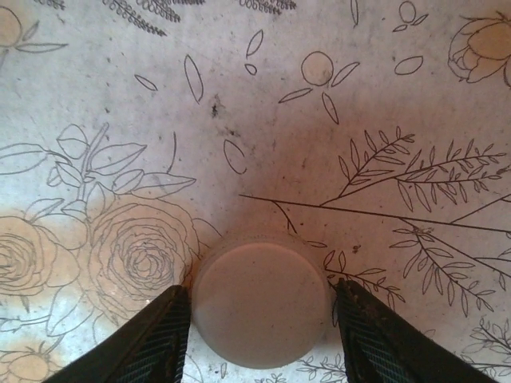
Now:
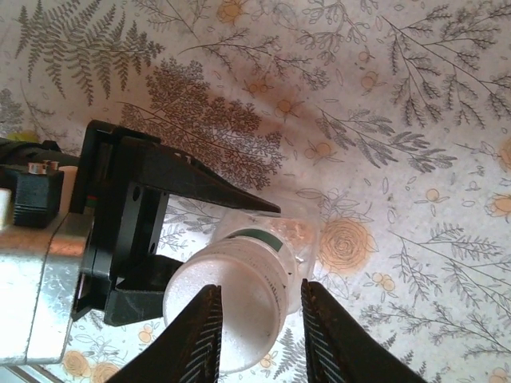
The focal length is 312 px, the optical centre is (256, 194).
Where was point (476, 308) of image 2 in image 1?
[485, 311]
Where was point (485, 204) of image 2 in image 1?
[447, 56]
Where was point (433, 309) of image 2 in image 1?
hidden
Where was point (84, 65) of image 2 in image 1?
out of view
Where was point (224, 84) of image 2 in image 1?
out of view
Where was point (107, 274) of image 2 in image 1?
out of view
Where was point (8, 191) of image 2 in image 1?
moved
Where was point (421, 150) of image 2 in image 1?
out of view
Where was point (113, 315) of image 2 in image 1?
moved
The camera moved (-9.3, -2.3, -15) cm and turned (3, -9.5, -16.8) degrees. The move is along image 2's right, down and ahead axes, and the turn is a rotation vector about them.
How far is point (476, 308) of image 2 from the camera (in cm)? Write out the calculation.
In image 1: (485, 311)
Lens distortion: small
With the camera's turn undone = (485, 311) rotated by (-3, 9.5, 16.8) degrees = (527, 430)
Parallax in y = 430 - 308 = 122 px
Pixels from centre = 430 - 194 = 236 px
Depth = (focal length * move down - pixels from centre * move ahead) / parallax = (312 * (-2.3) - 236 * (-15)) / 122 = (-717.6 - (-3540)) / 122 = 2822.4 / 122 = 23.1 cm
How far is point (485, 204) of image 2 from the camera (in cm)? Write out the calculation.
In image 1: (447, 56)
Lens distortion: small
With the camera's turn undone = (447, 56) rotated by (-3, 9.5, 16.8) degrees = (557, 133)
Parallax in x = 557 - 485 = 72 px
Pixels from centre = 557 - 256 = 301 px
Depth = (focal length * move right - pixels from centre * move ahead) / parallax = (312 * (-9.3) - 301 * (-15)) / 72 = (-2901.6 - (-4515)) / 72 = 1613.4 / 72 = 22.4 cm
